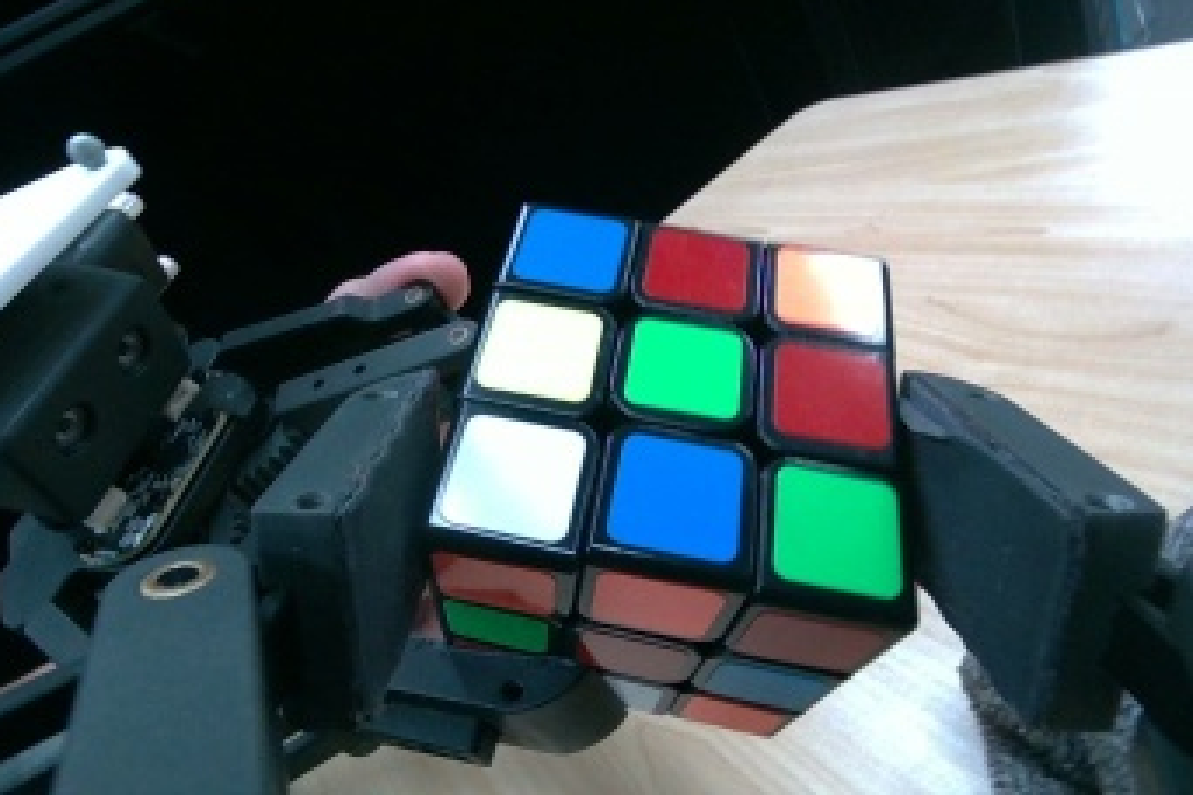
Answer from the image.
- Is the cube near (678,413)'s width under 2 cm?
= no
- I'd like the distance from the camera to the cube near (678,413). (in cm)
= 9
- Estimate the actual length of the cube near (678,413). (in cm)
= 8
